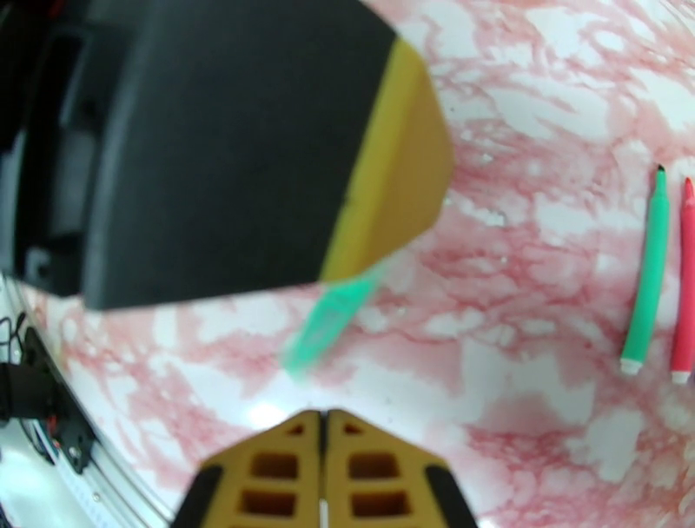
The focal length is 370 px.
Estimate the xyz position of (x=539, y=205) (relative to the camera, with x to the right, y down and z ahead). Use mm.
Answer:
(116, -25, 172)

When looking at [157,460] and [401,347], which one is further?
[157,460]

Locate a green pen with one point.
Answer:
(648, 269)

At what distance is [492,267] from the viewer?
0.175m

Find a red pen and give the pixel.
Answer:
(686, 278)

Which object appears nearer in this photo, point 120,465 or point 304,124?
point 304,124

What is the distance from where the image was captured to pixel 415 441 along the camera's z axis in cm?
16.4

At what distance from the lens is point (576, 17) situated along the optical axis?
0.185 meters

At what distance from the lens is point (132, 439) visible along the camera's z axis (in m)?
0.229

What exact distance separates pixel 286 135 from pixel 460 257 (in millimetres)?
160

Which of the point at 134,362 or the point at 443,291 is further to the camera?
the point at 134,362

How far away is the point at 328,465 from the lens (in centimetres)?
6.3

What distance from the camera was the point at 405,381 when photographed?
0.176 meters

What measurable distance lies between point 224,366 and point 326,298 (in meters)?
0.085

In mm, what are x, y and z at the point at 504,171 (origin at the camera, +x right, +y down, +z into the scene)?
(99, -45, 184)

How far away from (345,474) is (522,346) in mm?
136

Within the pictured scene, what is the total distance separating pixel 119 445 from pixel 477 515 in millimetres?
274

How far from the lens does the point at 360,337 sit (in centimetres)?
19.0

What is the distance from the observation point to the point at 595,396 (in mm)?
135
